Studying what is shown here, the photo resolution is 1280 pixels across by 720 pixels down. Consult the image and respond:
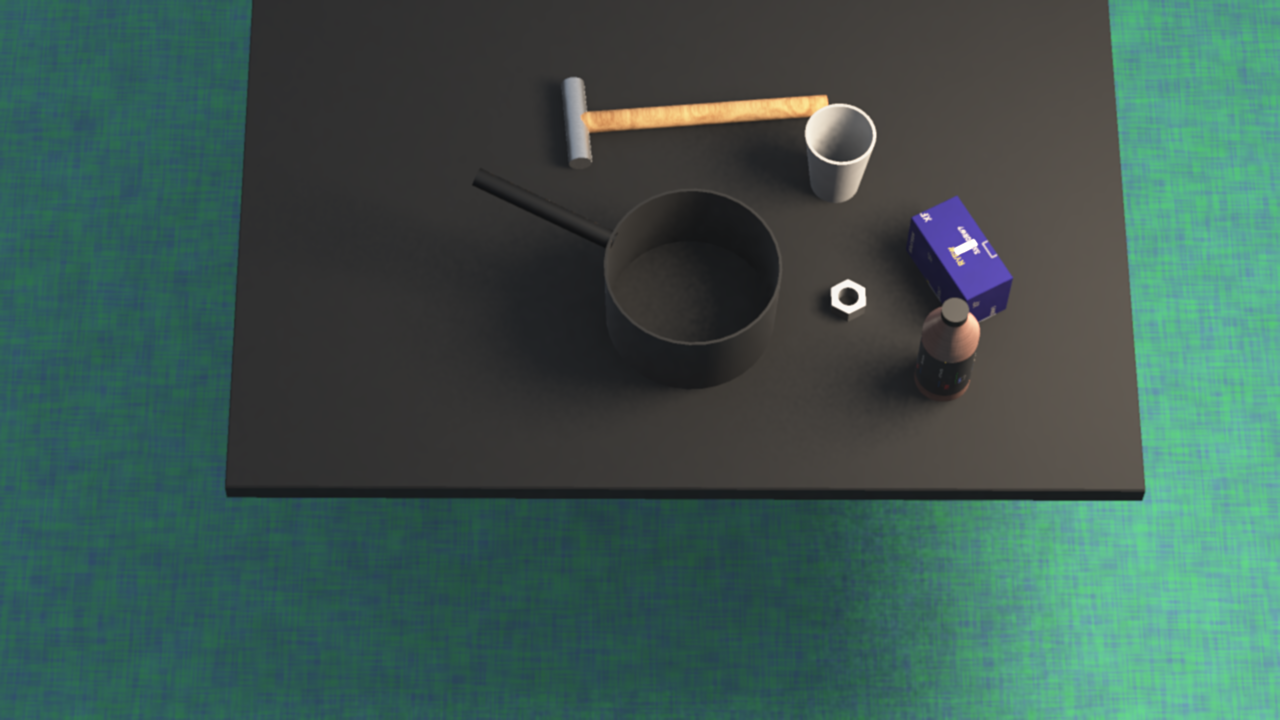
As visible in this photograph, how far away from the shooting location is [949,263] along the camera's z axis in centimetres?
400.7

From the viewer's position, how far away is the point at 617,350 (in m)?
4.03

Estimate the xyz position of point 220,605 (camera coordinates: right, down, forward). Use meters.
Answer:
(-0.539, 0.316, 4.539)

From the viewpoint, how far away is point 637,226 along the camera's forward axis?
4025 mm

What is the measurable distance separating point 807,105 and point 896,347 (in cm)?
32.4

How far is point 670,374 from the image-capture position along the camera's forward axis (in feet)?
13.08

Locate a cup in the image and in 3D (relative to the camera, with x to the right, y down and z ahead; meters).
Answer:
(838, 150), at (0.232, -0.245, 4.132)

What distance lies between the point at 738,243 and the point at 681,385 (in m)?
0.19

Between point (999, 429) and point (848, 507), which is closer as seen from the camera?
point (999, 429)

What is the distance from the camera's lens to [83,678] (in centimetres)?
449.0

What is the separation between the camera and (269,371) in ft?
13.18

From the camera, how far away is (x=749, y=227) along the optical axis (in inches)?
158.31

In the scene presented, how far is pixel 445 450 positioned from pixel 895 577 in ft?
2.73

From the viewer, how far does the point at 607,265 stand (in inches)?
156.46

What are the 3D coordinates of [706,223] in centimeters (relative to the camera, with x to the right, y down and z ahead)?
(7.6, -15.7, 406.0)

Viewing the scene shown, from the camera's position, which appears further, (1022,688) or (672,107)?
(1022,688)

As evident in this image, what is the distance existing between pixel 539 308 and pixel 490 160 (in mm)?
206

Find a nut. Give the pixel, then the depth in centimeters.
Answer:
[847,291], 406.4 centimeters
